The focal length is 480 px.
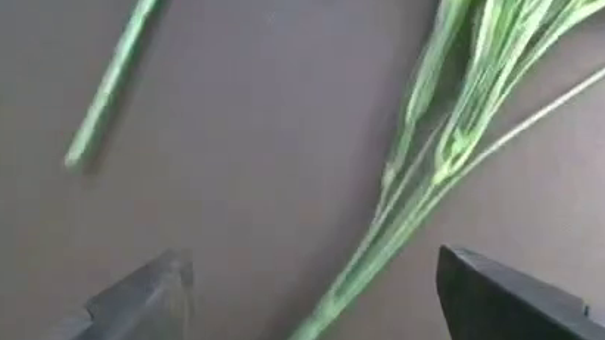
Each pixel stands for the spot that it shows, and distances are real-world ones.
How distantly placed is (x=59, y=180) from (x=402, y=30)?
137mm

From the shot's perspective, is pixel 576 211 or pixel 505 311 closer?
pixel 505 311

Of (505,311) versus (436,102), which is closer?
(505,311)

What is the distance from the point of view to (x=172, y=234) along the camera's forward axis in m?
0.160

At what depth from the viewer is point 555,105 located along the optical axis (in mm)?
182

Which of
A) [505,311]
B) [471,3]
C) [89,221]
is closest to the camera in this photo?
[505,311]

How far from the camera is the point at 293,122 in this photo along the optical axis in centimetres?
17.4

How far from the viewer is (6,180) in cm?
16.2

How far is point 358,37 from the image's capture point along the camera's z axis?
7.27 inches

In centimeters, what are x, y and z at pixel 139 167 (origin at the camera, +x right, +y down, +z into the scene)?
(-5.7, -0.1, 16.6)

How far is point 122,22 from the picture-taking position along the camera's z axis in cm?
18.1

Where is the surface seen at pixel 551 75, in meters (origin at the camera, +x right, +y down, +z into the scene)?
(0.094, -0.036, 0.185)

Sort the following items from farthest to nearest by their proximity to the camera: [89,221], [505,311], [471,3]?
[471,3]
[89,221]
[505,311]

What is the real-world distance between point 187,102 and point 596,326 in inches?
5.62

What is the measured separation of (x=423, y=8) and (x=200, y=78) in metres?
0.090

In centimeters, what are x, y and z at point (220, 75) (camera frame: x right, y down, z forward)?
(-3.1, -3.5, 17.7)

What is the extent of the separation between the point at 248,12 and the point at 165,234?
0.090 metres

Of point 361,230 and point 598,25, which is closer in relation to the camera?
point 361,230

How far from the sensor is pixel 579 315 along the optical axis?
0.070 meters

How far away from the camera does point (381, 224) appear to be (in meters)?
0.166

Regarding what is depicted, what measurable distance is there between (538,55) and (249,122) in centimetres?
11.0

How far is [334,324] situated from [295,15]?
115 millimetres

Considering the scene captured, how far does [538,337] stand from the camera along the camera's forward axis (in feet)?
0.231
